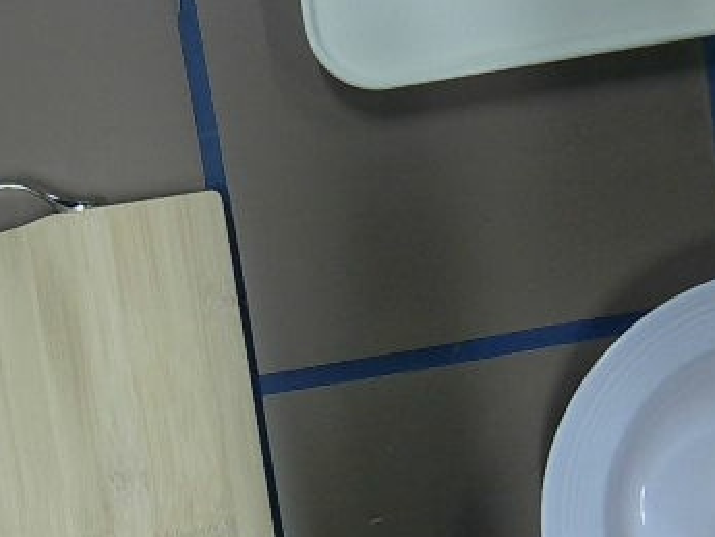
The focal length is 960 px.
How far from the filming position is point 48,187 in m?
0.447

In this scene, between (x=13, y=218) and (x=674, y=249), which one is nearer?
(x=13, y=218)

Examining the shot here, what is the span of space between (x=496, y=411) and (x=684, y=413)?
0.287ft

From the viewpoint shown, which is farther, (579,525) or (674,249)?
(674,249)

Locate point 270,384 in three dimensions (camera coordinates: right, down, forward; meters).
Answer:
(-0.042, 0.056, 0.457)

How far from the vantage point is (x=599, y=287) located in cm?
47.6

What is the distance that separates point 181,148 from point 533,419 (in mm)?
214

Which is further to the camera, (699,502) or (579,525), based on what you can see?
(699,502)

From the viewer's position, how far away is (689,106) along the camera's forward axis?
0.480 metres

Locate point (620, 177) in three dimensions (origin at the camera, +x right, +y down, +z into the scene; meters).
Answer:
(0.124, -0.043, 0.477)

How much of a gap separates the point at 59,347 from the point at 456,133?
213 mm

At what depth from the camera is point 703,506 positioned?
1.560 feet

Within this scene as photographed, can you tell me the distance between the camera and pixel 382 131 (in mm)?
465

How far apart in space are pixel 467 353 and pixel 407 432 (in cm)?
4.8

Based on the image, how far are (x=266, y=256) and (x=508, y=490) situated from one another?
0.164 meters

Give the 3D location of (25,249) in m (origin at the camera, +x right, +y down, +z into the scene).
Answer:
(-0.154, -0.009, 0.436)

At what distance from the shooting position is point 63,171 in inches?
17.63

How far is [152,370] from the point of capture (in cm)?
44.2

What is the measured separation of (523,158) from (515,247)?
0.139 feet

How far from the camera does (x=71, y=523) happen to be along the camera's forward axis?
0.435 metres

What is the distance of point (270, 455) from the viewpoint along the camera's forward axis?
457mm
